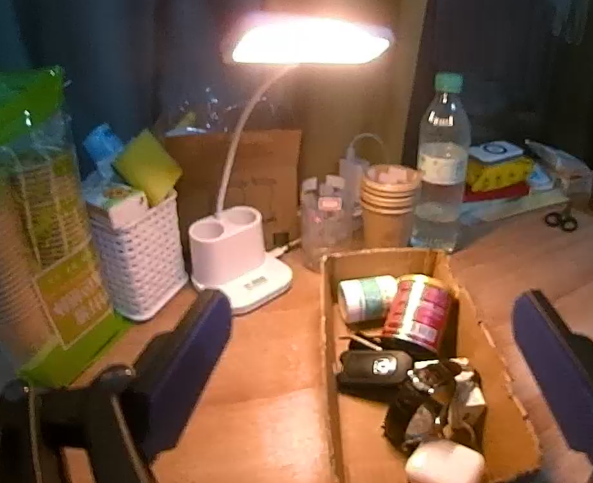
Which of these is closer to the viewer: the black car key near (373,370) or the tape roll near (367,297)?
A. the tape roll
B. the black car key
B.
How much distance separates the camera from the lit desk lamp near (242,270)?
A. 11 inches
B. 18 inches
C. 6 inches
B.
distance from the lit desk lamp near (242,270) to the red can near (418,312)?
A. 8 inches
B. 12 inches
A.
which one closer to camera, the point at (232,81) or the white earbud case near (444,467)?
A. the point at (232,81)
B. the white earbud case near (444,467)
B.
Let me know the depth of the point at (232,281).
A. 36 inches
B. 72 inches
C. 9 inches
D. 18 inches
D.
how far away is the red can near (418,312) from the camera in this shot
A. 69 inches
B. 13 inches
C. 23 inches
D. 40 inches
B.
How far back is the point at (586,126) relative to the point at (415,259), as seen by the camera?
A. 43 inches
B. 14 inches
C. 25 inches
C.
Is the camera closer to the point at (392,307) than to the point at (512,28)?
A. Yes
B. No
A.
